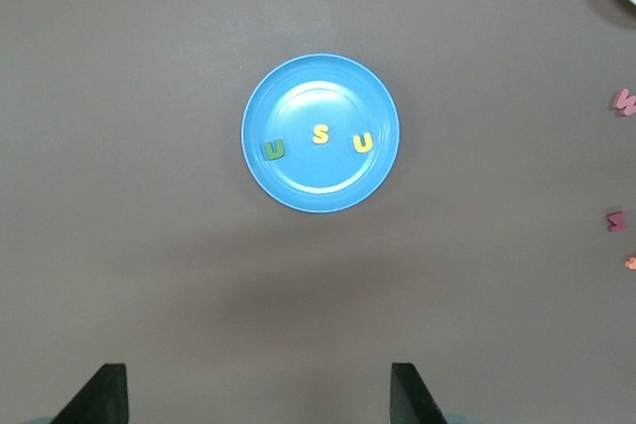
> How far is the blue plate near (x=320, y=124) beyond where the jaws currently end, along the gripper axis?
About 16.7 in
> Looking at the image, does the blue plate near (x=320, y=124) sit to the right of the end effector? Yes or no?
Yes
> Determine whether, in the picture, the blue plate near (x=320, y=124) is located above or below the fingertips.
Above
